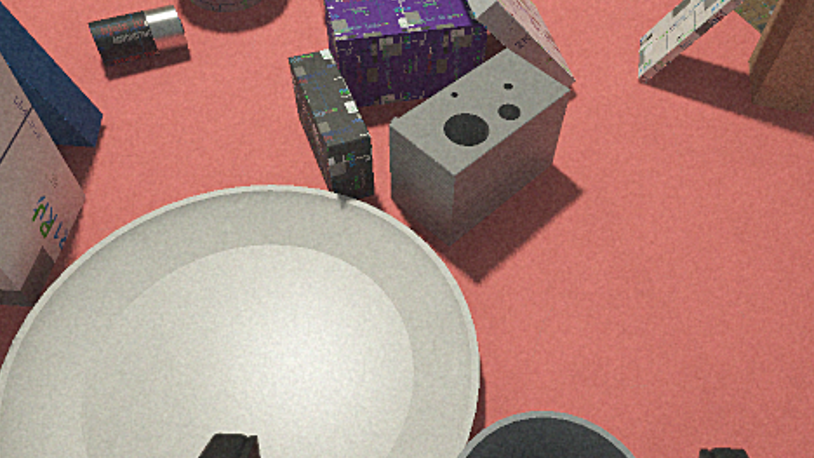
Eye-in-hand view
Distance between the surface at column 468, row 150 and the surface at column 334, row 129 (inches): 3.4
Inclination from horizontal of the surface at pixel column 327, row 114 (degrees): 0
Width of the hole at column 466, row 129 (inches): 1.1
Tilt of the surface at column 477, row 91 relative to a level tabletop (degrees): 0
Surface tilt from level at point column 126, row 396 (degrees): 0
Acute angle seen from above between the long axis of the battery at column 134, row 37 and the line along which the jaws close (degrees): 29
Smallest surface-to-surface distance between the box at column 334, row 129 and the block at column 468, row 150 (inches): 0.4
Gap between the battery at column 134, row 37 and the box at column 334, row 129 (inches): 4.4
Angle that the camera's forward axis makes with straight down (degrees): 37
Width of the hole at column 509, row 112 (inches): 0.6
